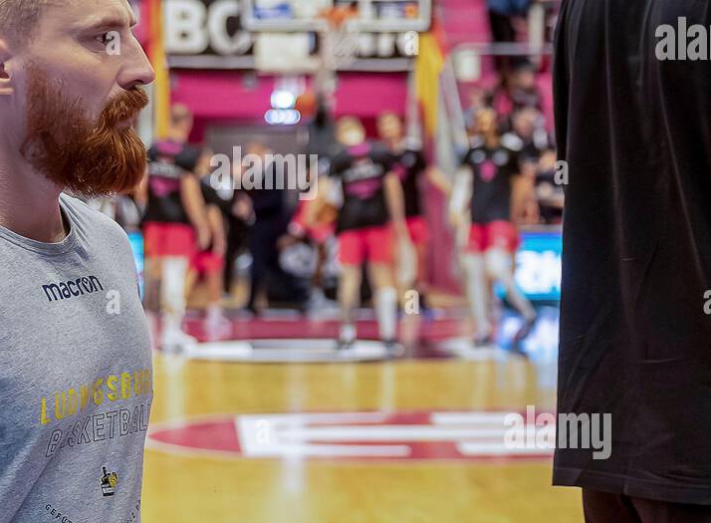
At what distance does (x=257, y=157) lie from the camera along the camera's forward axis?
41.2 feet

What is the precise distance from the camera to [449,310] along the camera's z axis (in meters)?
12.7

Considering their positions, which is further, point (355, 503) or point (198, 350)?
point (198, 350)

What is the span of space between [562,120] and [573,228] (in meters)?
0.20

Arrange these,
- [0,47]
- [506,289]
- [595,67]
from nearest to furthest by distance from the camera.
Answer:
[0,47]
[595,67]
[506,289]

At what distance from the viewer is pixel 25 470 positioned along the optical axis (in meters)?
1.40

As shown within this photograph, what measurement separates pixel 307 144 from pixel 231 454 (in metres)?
7.93

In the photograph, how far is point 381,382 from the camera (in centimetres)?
816

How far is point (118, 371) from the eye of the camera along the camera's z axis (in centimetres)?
152

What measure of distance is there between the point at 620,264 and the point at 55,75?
84 cm

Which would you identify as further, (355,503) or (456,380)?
(456,380)

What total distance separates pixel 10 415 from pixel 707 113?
3.09 ft

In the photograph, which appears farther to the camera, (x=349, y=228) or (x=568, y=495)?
(x=349, y=228)

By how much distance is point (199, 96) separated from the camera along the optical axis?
14.7 metres

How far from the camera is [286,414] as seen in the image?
23.1ft

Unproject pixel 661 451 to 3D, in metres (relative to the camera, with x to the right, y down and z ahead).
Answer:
(0.41, 0.25, 1.71)

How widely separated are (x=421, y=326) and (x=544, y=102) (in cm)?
402

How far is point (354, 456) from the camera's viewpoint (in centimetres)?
604

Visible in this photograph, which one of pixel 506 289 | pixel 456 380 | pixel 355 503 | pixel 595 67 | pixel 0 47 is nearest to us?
pixel 0 47

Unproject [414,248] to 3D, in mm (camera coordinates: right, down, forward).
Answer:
(490, -109, 10449)

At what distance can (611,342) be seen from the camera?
1.81 metres

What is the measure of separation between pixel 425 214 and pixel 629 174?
1242 cm

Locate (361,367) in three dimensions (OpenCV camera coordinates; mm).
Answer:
(43, 743, 8853)
